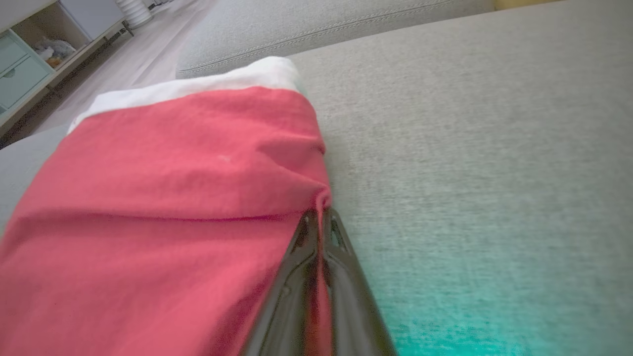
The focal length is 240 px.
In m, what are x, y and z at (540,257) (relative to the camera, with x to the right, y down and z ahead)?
(0.079, 0.021, 0.084)

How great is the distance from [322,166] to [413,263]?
5.7cm

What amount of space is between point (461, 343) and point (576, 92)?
0.470 feet

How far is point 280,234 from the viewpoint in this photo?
10.0 centimetres

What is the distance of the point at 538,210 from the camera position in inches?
3.65

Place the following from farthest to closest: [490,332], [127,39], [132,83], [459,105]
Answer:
[127,39] → [132,83] → [459,105] → [490,332]

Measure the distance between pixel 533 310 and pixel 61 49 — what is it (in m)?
3.028

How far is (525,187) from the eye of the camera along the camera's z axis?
99 mm

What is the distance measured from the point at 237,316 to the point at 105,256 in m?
0.061

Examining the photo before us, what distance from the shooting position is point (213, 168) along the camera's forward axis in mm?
97

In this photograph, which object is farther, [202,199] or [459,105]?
[459,105]

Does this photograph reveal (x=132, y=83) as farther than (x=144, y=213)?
Yes

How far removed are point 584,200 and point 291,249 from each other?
0.376ft

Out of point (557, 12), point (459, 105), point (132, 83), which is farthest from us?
point (132, 83)

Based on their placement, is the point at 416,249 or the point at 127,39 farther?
the point at 127,39

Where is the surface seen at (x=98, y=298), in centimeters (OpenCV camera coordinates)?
(-8.1, 3.7, 8.7)

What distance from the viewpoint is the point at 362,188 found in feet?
0.384

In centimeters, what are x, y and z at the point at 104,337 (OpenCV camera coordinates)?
(-7.6, 5.0, 8.4)

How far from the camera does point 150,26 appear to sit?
2.343m

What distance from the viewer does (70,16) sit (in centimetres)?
177.1

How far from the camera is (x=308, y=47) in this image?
0.376 metres

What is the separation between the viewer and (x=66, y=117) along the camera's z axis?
151.5 cm

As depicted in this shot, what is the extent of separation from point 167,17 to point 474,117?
327.1 centimetres
